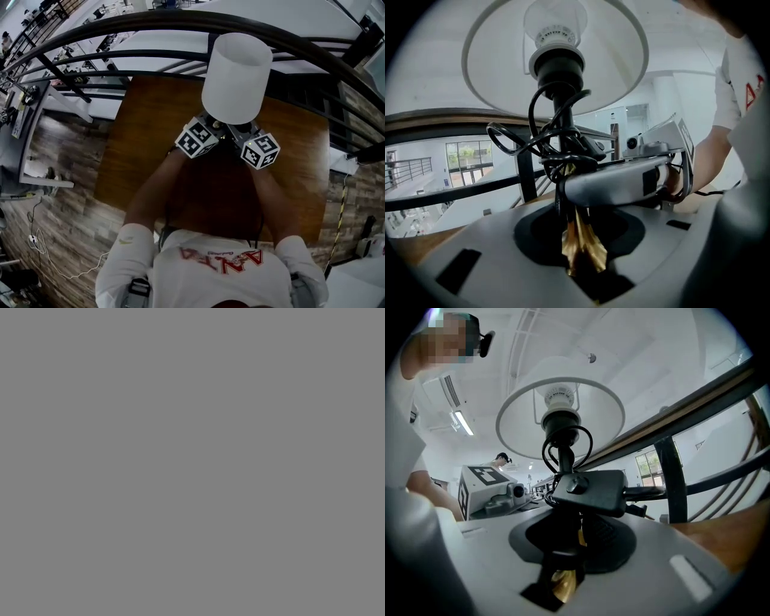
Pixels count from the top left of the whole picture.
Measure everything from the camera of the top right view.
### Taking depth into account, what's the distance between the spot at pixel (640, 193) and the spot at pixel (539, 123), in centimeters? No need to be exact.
Approximately 38 cm

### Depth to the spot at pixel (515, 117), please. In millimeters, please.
Approximately 261 mm

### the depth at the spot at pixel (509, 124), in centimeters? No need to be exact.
Approximately 25 cm

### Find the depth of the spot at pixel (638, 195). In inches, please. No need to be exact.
Approximately 3 in

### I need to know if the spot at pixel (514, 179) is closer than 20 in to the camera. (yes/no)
Yes

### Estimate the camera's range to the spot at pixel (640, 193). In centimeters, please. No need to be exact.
Approximately 7 cm

